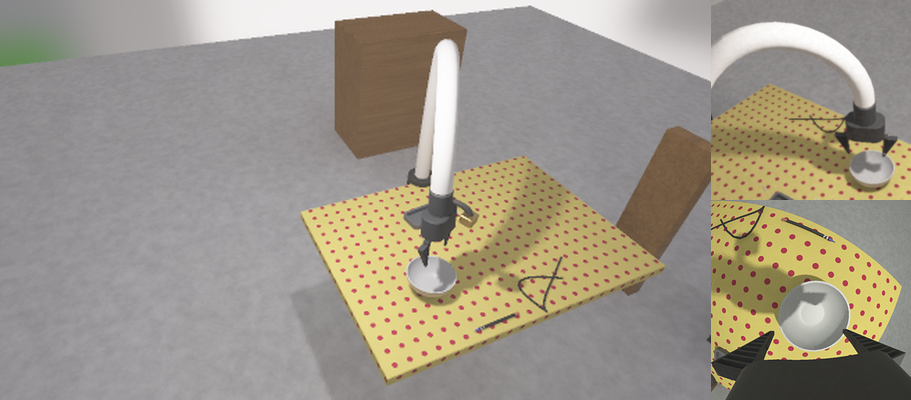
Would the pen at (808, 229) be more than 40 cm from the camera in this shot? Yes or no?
No.
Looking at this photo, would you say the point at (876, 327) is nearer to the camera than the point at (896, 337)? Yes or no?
Yes.
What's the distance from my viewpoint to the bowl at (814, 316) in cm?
About 22.5 cm.
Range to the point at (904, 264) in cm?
About 128.8 cm.
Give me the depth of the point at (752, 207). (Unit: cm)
About 18.7 cm.
